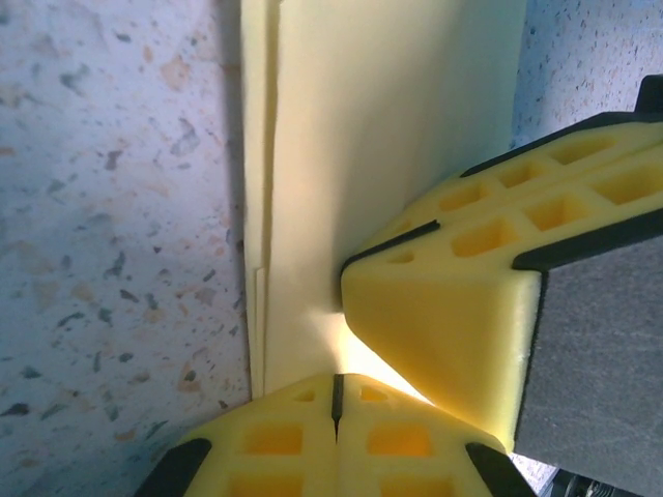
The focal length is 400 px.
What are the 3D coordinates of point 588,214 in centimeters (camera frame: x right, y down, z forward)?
(3.8, -0.5, 5.9)

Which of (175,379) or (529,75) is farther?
(529,75)

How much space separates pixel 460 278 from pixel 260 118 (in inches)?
1.55

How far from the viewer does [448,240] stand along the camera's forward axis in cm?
7.2

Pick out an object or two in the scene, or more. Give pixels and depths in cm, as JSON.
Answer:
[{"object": "paper", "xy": [394, 124], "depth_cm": 8.5}]

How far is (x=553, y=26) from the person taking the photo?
12.3 centimetres

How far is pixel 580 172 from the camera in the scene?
0.234ft

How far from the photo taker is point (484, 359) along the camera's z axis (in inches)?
2.40

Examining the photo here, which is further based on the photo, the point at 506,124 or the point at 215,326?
the point at 506,124

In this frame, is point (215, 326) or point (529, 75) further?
point (529, 75)

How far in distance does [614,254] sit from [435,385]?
1.41 inches

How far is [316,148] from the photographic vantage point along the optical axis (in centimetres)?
7.3

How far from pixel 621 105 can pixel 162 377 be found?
0.224 meters

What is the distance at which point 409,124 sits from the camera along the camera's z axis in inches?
3.48

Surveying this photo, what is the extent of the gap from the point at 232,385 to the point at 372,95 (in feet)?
0.201

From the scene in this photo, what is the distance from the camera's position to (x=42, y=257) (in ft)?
0.161

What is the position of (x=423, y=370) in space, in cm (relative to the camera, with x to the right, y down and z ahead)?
(1.6, 2.2, 7.2)

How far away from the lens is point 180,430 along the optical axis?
0.227 ft
